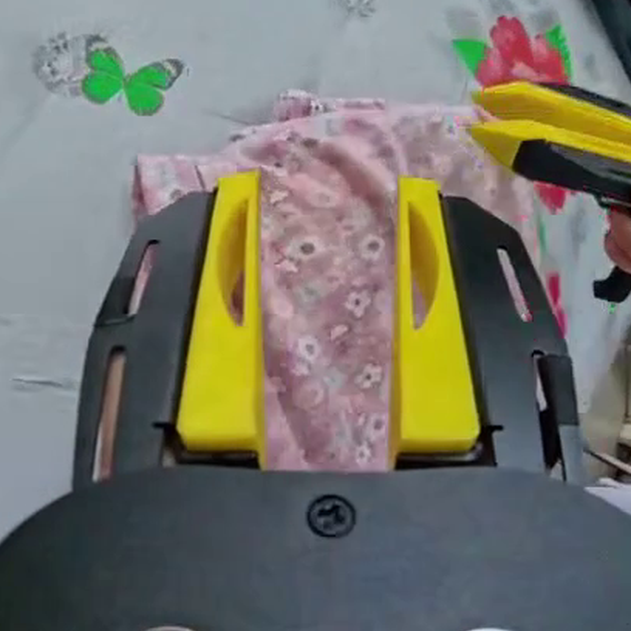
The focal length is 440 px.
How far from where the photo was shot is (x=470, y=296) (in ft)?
0.283

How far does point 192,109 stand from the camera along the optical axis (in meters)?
0.197

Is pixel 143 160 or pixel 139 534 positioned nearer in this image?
pixel 139 534

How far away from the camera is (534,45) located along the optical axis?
35.9cm

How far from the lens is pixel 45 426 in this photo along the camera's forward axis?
17.9cm

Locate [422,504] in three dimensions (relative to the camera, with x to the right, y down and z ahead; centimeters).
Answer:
(1.4, 2.6, 5.7)

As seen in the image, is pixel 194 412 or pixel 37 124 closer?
pixel 194 412

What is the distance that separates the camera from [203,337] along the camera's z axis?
0.267 feet

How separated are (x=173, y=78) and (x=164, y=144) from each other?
0.036m

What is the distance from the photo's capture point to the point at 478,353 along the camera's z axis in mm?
79

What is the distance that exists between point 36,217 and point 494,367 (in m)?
0.185

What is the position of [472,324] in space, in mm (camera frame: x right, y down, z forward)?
(30, 3, 83)

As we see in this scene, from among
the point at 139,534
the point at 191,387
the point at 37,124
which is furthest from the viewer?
the point at 37,124

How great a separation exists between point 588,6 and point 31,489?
31.32 inches

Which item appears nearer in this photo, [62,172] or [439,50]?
[62,172]

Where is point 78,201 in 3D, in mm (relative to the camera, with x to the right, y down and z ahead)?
(-107, -45, 176)

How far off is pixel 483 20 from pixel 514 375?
14.91 inches

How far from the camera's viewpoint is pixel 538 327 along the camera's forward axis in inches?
3.27

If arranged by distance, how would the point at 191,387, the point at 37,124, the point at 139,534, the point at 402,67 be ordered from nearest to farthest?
1. the point at 139,534
2. the point at 191,387
3. the point at 37,124
4. the point at 402,67

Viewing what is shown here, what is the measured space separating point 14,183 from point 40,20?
0.261 ft

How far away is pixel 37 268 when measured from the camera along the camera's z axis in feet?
0.559

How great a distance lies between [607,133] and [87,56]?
0.817 feet

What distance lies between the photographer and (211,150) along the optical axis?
0.207 metres
